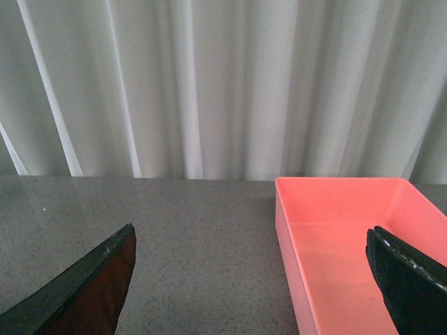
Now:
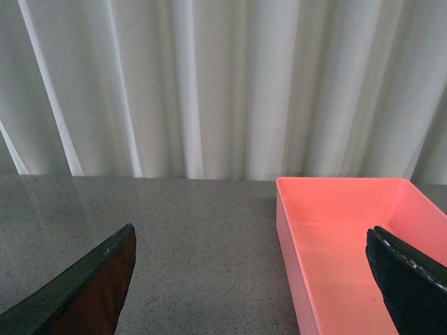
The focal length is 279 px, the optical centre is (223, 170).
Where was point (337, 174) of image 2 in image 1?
[336, 174]
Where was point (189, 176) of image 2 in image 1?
[189, 177]
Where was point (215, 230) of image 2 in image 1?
[214, 230]
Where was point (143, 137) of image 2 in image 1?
[142, 137]
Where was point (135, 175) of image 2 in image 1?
[135, 175]
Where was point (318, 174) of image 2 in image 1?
[317, 174]
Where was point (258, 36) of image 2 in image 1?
[257, 37]
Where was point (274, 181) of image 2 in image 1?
[273, 181]
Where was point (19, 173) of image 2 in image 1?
[19, 174]
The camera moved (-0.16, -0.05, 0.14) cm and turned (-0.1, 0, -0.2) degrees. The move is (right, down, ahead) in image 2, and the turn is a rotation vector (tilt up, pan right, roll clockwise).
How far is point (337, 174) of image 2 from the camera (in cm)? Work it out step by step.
Match in image 1: (336, 174)
Lens distortion: small
Corrected for the turn = (336, 174) rotated by (0.1, 0, 0.2) degrees = (336, 174)
Disparity in x = 336 − 337 = -1 px, too small to triangulate
Depth ≈ 69.5 cm
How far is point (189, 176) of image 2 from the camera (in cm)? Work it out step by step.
Match in image 1: (189, 177)
Lens distortion: small
Corrected for the turn = (189, 177) rotated by (0.1, 0, 0.2) degrees = (189, 176)
Disparity in x = 189 − 189 = 0 px, too small to triangulate
Depth ≈ 73.3 cm
